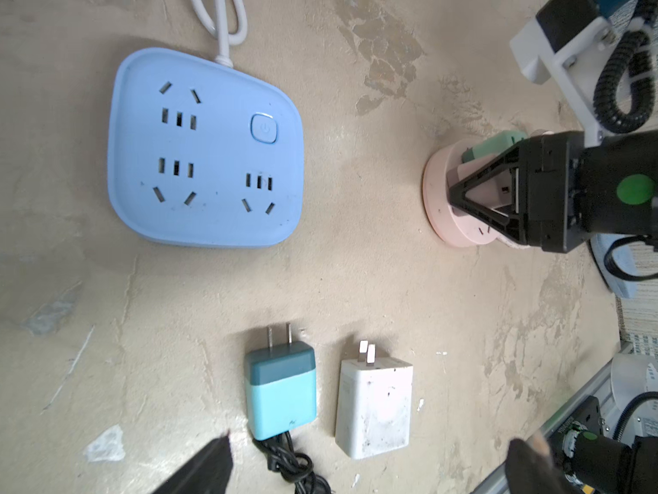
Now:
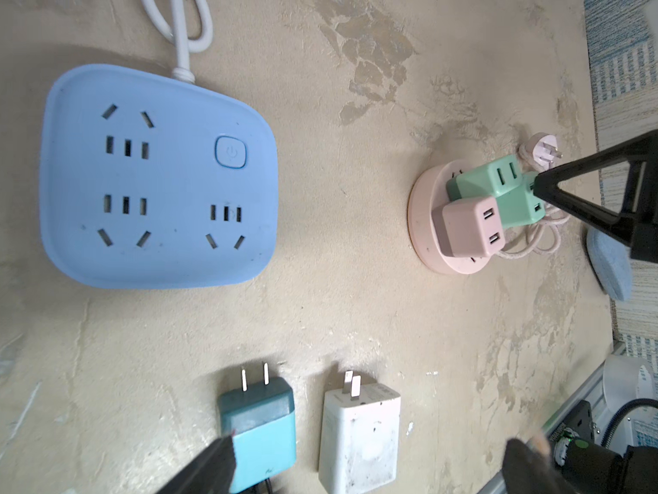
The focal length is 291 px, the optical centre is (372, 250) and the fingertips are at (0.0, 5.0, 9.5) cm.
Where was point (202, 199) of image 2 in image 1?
[239, 167]
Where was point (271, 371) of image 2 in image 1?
[293, 334]
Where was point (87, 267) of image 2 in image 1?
[143, 218]
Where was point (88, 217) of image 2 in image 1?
[145, 176]
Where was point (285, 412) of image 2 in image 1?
[307, 368]
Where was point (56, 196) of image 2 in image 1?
[120, 155]
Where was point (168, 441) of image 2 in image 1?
[201, 391]
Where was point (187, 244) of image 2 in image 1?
[226, 205]
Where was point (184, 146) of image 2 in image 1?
[225, 121]
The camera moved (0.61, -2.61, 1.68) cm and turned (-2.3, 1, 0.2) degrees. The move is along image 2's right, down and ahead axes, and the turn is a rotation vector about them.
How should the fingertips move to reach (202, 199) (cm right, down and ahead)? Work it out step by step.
Same point in image 1: (239, 167)
Lens distortion: small
Corrected for the turn = (239, 167) rotated by (2.3, -1, -0.2) degrees = (231, 154)
Disparity in y = 154 − 199 = -45 px
Pixels from centre = 154 − 250 = -96 px
Depth = (focal length × move down − pixels from centre × move ahead) / disparity = (291 × (-2.61) − (-96) × 1.68) / (-45) = (-759.51 − (-161.28)) / (-45) = -598.23 / (-45) = 13.3 cm
Right of the camera = (x − centre x) × depth / focal length = (202 − 372) × 13.3 / 291 = -7.8 cm
Down from the camera = (y − centre y) × depth / focal length = (199 − 250) × 13.3 / 291 = -2.3 cm
Offset = (right, down, depth) − fingertips = (-7.8, -2.3, 13.3) − (0.0, 5.0, 9.5) = (-7.8, -7.3, 3.8) cm
Between the fingers? no
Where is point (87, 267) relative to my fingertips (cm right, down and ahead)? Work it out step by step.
Same point in image 1: (143, 218)
Lens distortion: small
Corrected for the turn = (143, 218) rotated by (2.3, -1, -0.2) degrees = (133, 206)
Disparity in y = 206 − 267 = -61 px
Pixels from centre = 206 − 250 = -44 px
Depth = (focal length × move down − pixels from centre × move ahead) / disparity = (291 × (-2.61) − (-44) × 1.68) / (-61) = (-759.51 − (-73.92)) / (-61) = -685.59 / (-61) = 11.2 cm
Right of the camera = (x − centre x) × depth / focal length = (87 − 372) × 11.2 / 291 = -11.0 cm
Down from the camera = (y − centre y) × depth / focal length = (267 − 250) × 11.2 / 291 = 0.7 cm
Offset = (right, down, depth) − fingertips = (-11.0, 0.7, 11.2) − (0.0, 5.0, 9.5) = (-11.0, -4.3, 1.7) cm
Between the fingers? no
